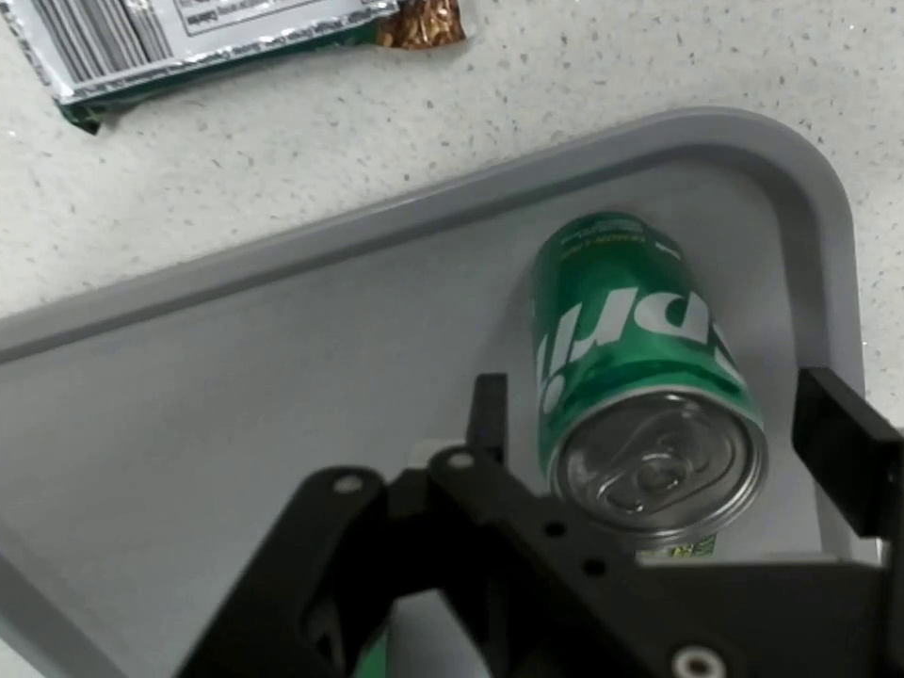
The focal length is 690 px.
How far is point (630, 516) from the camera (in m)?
0.171
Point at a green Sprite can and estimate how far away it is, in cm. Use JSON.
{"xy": [653, 443], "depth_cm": 16.1}
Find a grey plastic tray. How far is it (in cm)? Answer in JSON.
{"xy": [133, 412], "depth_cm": 28.6}
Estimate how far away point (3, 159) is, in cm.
23.4
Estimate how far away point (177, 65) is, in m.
0.196
